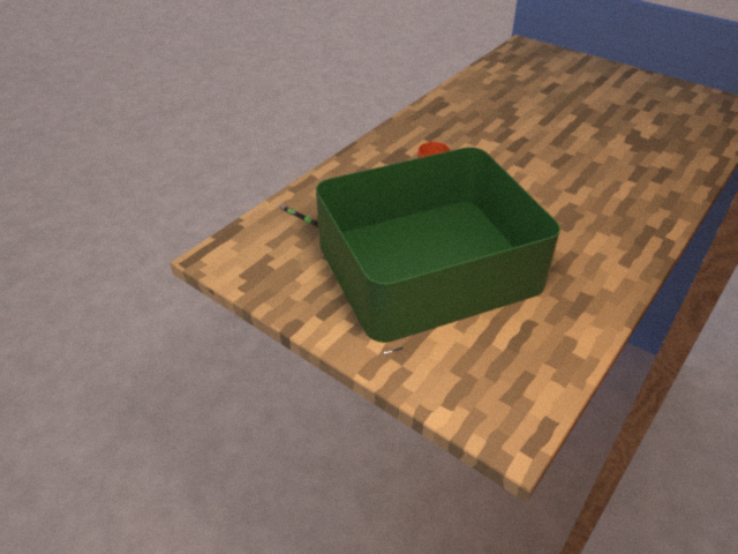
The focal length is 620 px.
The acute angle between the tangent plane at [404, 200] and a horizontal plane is 90 degrees.
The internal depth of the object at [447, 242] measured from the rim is 119 mm.
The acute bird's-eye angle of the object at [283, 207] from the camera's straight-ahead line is 53 degrees.
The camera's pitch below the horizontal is 43 degrees.
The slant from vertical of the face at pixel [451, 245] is 90 degrees.
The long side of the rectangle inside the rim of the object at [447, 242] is 312 mm.
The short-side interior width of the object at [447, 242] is 268 mm.
